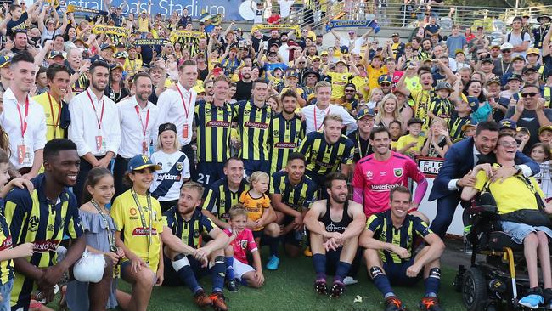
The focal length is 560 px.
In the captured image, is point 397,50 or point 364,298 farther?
point 397,50

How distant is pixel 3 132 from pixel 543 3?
117ft

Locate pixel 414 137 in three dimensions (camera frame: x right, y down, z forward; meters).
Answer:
(2.04, -0.27, 8.18)

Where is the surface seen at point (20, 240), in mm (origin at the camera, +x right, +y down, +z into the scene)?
(-1787, 592, 3904)

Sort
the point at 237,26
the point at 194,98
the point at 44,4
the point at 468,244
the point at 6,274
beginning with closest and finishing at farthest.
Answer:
the point at 6,274 < the point at 468,244 < the point at 194,98 < the point at 44,4 < the point at 237,26

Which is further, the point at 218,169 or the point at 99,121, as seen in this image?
the point at 218,169

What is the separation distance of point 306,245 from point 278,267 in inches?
30.4

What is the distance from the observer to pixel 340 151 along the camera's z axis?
7059mm

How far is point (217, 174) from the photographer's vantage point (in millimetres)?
7219

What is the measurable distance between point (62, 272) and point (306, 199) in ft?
11.2

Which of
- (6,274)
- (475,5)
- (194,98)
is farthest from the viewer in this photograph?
(475,5)

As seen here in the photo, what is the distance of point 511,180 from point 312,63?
8502 mm

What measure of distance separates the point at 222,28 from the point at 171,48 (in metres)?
7.92

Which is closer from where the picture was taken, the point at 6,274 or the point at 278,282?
the point at 6,274

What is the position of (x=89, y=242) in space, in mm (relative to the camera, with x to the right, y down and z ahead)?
(-1525, 712, 4562)

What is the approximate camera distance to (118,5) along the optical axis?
23406mm

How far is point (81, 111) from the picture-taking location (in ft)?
19.5

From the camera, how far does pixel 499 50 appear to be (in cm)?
1352

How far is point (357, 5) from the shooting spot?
22859 mm

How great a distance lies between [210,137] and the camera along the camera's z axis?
23.5ft

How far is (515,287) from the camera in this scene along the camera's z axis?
480cm

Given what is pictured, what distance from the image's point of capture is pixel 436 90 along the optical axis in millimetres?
9164

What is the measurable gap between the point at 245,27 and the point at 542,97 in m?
15.4
